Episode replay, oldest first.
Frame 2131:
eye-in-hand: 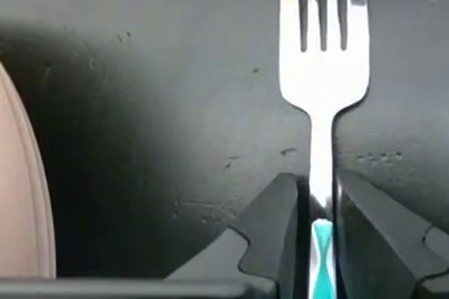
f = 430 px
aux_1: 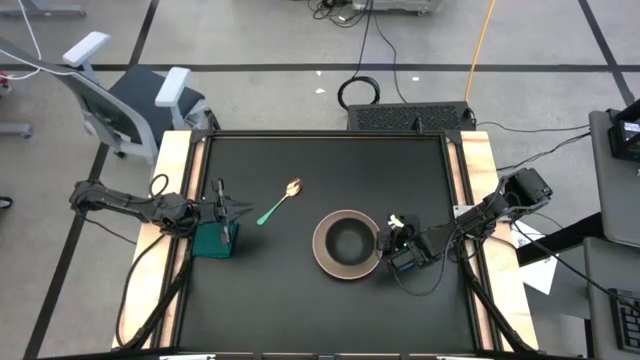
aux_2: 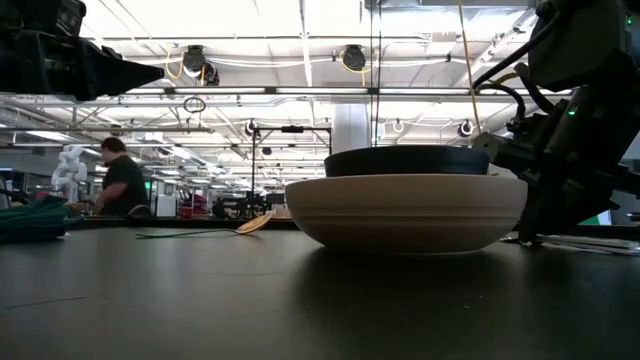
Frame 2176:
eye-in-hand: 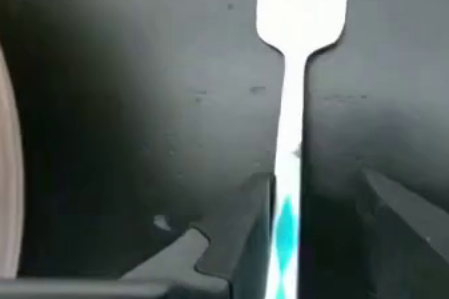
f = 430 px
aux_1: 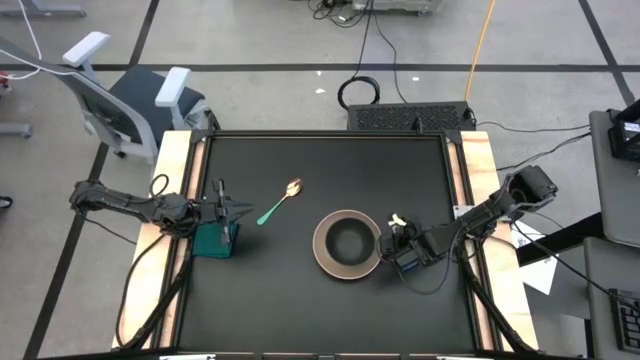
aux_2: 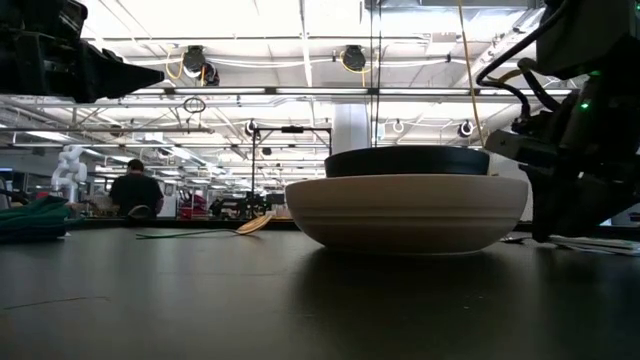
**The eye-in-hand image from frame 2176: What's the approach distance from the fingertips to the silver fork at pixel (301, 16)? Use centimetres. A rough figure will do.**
about 2 cm

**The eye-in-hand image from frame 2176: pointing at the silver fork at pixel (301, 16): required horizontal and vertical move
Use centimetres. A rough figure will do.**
0 cm left / 4 cm up

